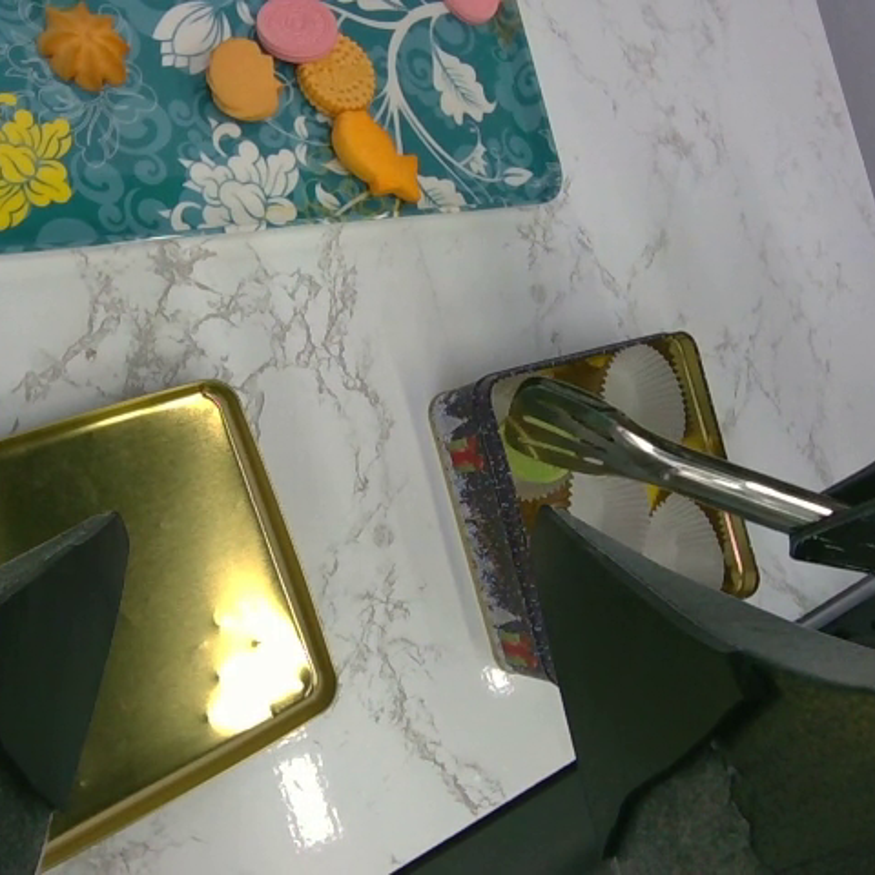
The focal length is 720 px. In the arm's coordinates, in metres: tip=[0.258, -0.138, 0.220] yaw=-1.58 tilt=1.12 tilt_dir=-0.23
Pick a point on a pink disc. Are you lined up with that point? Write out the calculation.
Pink disc: pixel (296, 28)
Going straight down, the gripper lands at: (151, 557)
Gap right in the image: about 0.059 m
Gap up in the image: about 0.285 m
Image right, in the arm's axes = (cos(yaw), sin(yaw)) = (cos(-1.58), sin(-1.58)) = (-0.009, -1.000)
Image up, in the arm's axes = (-sin(yaw), cos(yaw)) = (1.000, -0.009)
Move = gap right * image right + gap up * image up = 0.059 * (-0.009, -1.000) + 0.285 * (1.000, -0.009) = (0.284, -0.062) m
Goal = tip + move = (0.258, -0.138) + (0.284, -0.062) = (0.542, -0.200) m
Distance to move = sqrt(0.284^2 + (-0.062)^2) = 0.291 m
Lined up (within 0.02 m)? 0.291 >= 0.02, so no
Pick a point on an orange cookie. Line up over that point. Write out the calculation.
Orange cookie: pixel (336, 82)
Going straight down, the gripper lands at: (151, 557)
Gap right in the image: about 0.086 m
Gap up in the image: about 0.262 m
Image right, in the arm's axes = (cos(yaw), sin(yaw)) = (cos(-1.58), sin(-1.58)) = (-0.009, -1.000)
Image up, in the arm's axes = (-sin(yaw), cos(yaw)) = (1.000, -0.009)
Move = gap right * image right + gap up * image up = 0.086 * (-0.009, -1.000) + 0.262 * (1.000, -0.009) = (0.261, -0.088) m
Goal = tip + move = (0.258, -0.138) + (0.261, -0.088) = (0.519, -0.226) m
Distance to move = sqrt(0.261^2 + (-0.088)^2) = 0.275 m
Lined up already (within 0.02 m)? 0.275 >= 0.02, so no
